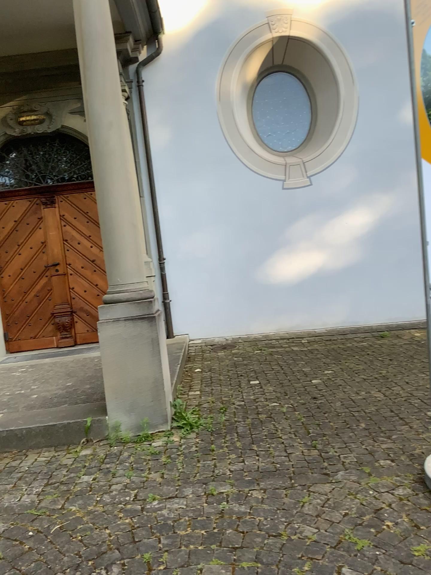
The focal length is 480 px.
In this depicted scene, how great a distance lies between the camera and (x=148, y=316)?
11.0 ft

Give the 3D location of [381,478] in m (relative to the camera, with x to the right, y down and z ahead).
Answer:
(0.84, 0.99, 2.40)

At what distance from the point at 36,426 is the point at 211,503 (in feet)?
5.51

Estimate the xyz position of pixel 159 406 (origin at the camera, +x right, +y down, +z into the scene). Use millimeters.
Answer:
(-392, 891, 3395)

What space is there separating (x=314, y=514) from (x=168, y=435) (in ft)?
4.27

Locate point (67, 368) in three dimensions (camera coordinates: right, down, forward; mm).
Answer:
(-1427, 845, 4629)

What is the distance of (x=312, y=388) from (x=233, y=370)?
3.66 ft

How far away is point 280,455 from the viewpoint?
276 centimetres

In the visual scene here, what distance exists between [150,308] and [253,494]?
4.89ft

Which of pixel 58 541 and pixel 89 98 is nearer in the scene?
pixel 58 541

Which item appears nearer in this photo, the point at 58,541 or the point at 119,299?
the point at 58,541

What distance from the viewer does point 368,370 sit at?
4488mm

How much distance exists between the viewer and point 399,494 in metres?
2.24

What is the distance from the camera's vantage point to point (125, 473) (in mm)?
2705

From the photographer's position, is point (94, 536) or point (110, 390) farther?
point (110, 390)

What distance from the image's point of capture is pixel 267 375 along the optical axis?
4660 mm

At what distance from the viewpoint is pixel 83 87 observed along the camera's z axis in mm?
3352

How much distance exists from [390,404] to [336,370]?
1.13 m

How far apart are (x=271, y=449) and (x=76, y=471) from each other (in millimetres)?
1160

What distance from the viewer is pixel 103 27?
336cm

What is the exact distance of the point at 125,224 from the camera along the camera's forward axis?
338 cm
